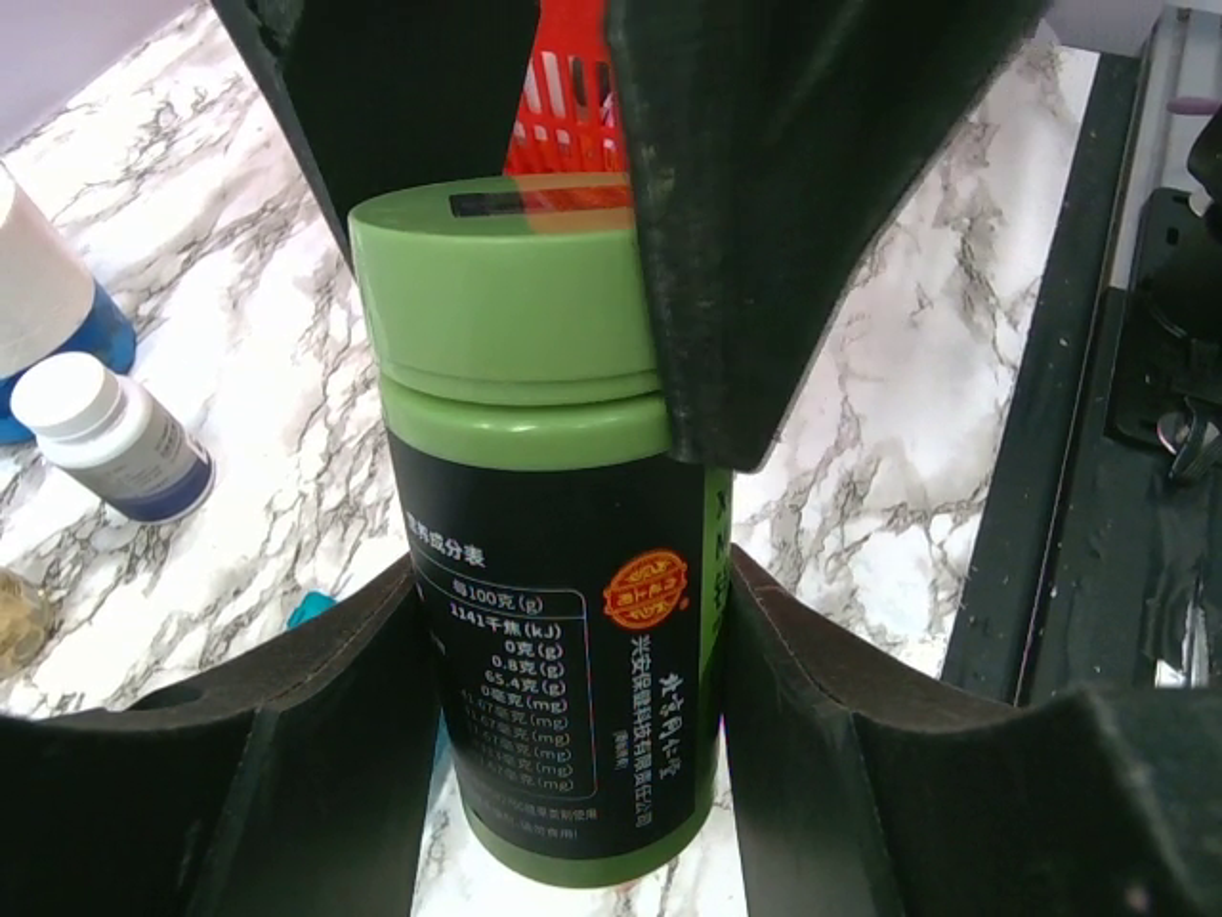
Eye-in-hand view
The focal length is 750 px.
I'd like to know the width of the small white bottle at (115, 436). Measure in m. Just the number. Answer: 0.050
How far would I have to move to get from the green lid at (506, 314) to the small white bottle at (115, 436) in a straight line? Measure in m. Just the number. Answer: 0.328
